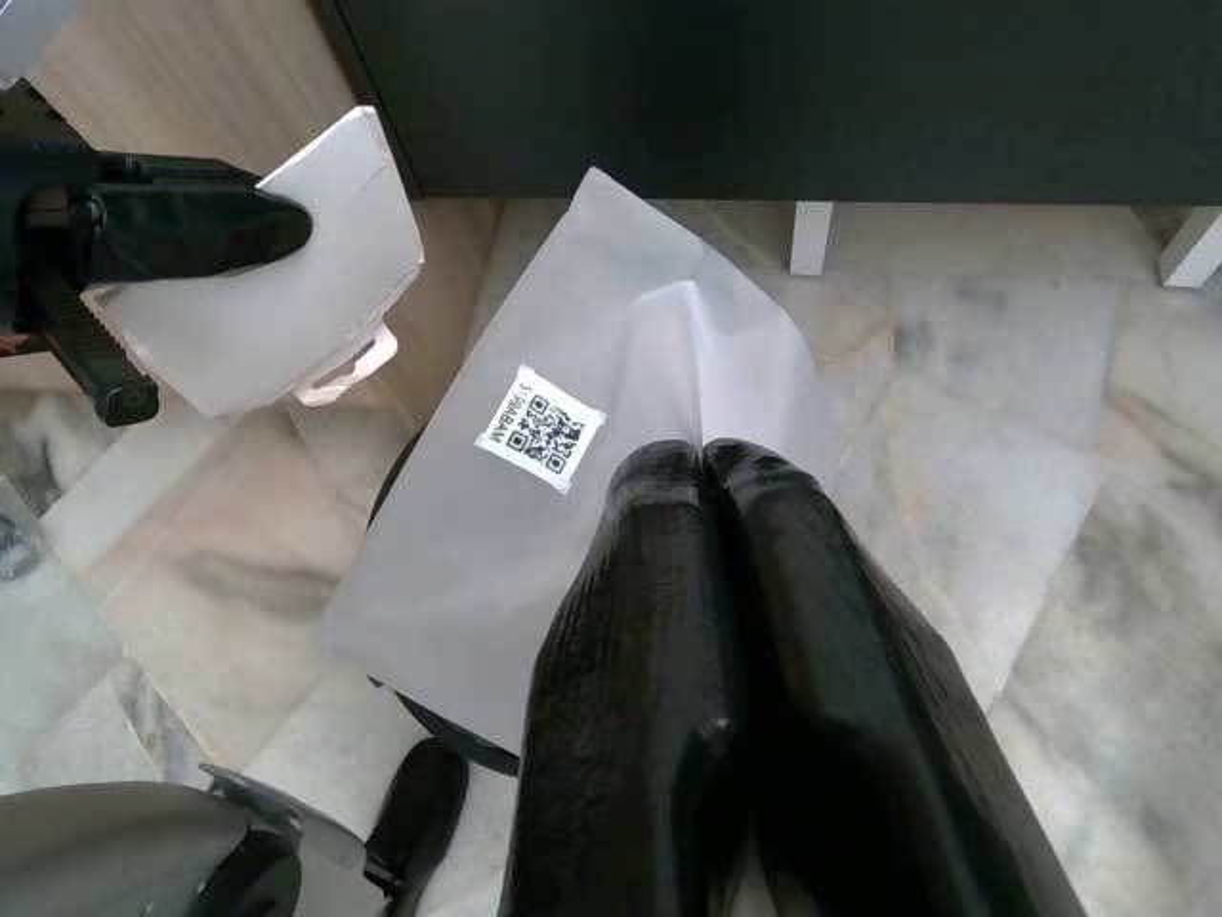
Set the gripper width for the QR label at pixel (571, 440): how wide is it, in cm?
1.6 cm
Give the depth of the QR label at pixel (571, 440) relative to the camera.
[A] 5.9 cm [B] 27.7 cm [C] 12.8 cm
C
